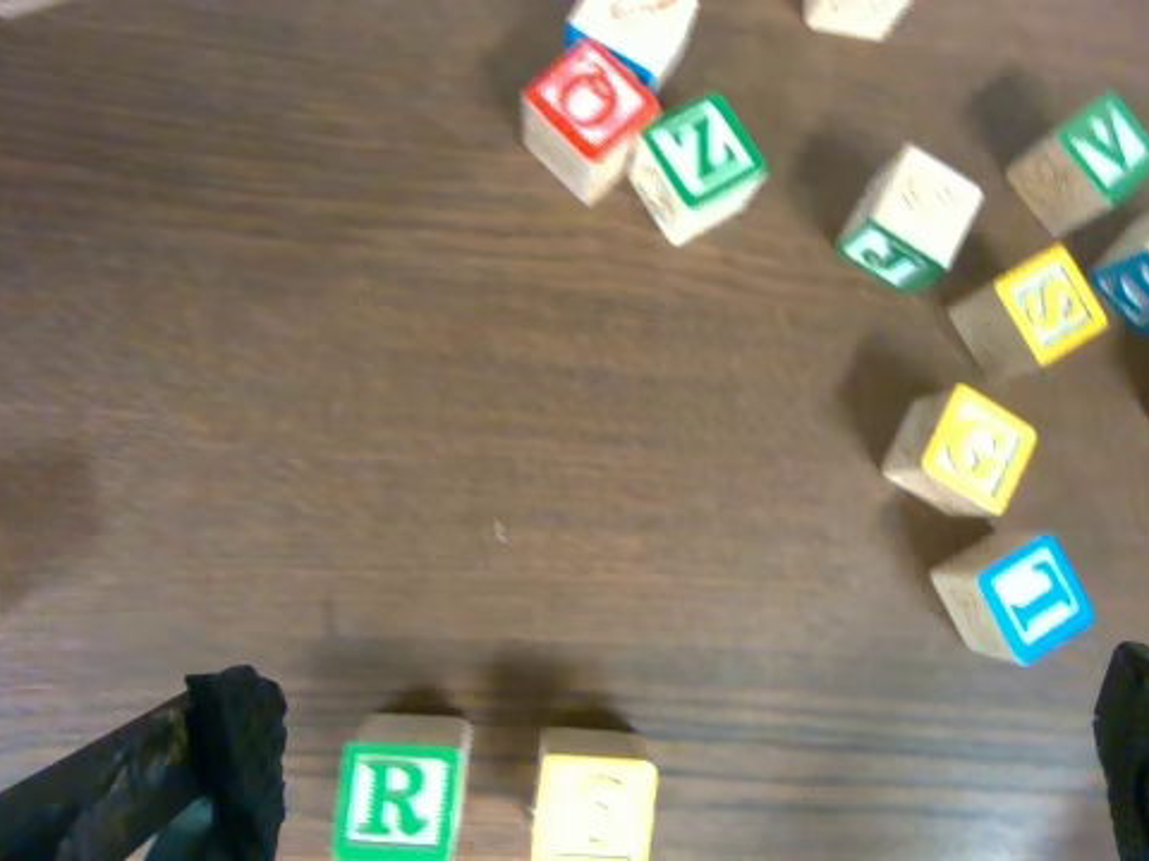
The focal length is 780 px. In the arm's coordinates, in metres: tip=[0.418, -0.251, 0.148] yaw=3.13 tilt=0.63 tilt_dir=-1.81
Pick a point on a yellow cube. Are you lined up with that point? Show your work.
Yellow cube: pixel (594, 807)
Going straight down, the gripper lands at: (581, 610)
Gap right in the picture ≈ 0.004 m
Gap up in the picture ≈ -0.051 m
Picture right, in the arm's axes = (cos(yaw), sin(yaw)) = (cos(3.13), sin(3.13)) = (-1.000, 0.012)
Picture up, in the arm's axes = (-sin(yaw), cos(yaw)) = (-0.012, -1.000)
Move = gap right · picture right + gap up · picture up = 0.004 · (-1.000, 0.012) + (-0.051) · (-0.012, -1.000) = (-0.003, 0.051) m
New position = tip + move = (0.418, -0.251) + (-0.003, 0.051) = (0.415, -0.200) m
Length of the move = √((-0.003)² + 0.051²) = 0.051 m
Lined up (within 0.02 m)? 0.051 ≥ 0.02, so no
